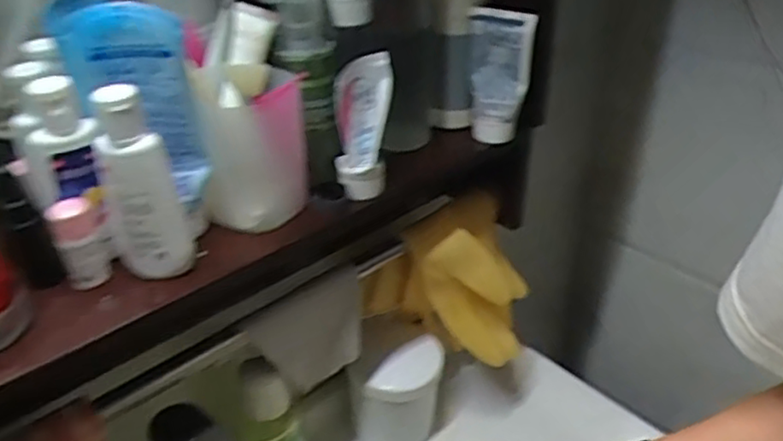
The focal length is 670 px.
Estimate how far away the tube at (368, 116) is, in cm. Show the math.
Endpoints: (364, 55), (364, 200)
Actual size ≈ 10.5 cm
Size in the image = 200 - 55 = 145 px
Depth = focal length * actual size / size in the image = 670 * 10.5 / 145 = 48.5 cm
